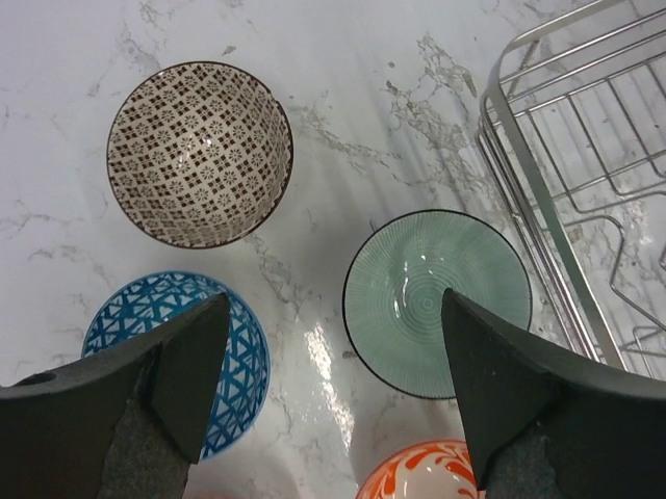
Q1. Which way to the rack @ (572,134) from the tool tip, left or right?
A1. Right.

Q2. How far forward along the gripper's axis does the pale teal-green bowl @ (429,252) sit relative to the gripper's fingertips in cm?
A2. 10.5 centimetres.

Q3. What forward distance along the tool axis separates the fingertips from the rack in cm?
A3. 17.8 centimetres.

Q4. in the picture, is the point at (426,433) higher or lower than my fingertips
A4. Lower.

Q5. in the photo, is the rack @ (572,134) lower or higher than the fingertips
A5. Higher.

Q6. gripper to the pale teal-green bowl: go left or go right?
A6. Right.

